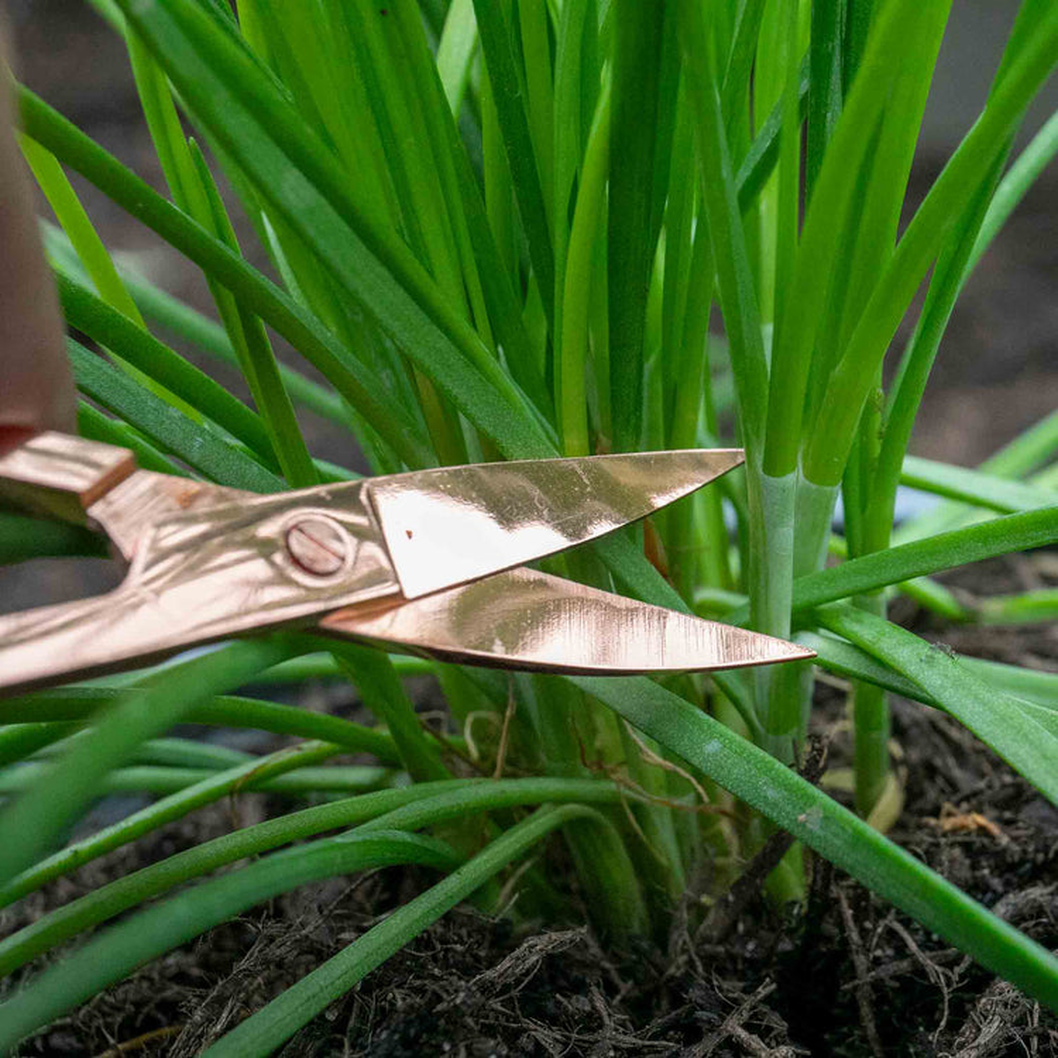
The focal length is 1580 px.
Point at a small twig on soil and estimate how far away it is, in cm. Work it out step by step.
Pixel: (758, 864)
Opposite edges: (710, 943), (825, 742)
Apparent size = sqrt((825 - 710)**2 + (943 - 742)**2) = 232 px
Physical size ~ 2.5 cm
Depth = focal length * physical size / apparent size = 1580 * 2.5 / 232 = 17.0 cm
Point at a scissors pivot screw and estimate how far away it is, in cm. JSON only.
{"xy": [318, 546], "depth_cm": 13.8}
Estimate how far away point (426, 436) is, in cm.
16.9
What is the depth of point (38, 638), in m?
0.126
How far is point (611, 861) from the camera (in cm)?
18.3
